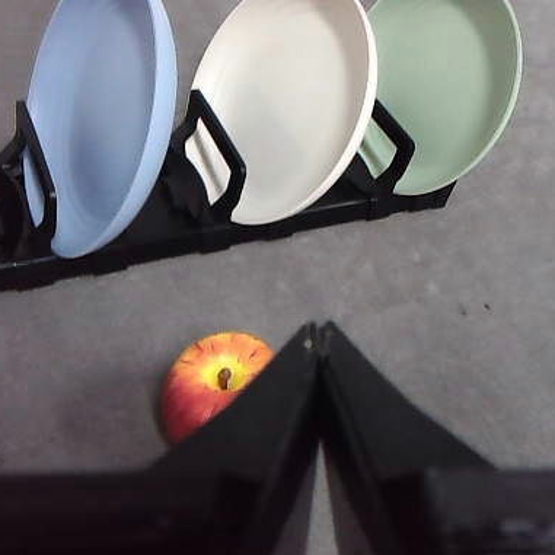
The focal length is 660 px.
If a spotlight crossed the photo starting at the left edge, would it light the black plate rack at (x=8, y=254) after or before lighting the centre? -> before
If the camera turned toward the black plate rack at (x=8, y=254) and badly overshot, from which edge of the view would the black plate rack at (x=8, y=254) leave, right or left? -> right
Seen from the wrist camera, should the robot steer its gripper right or left to approach the apple? -> left
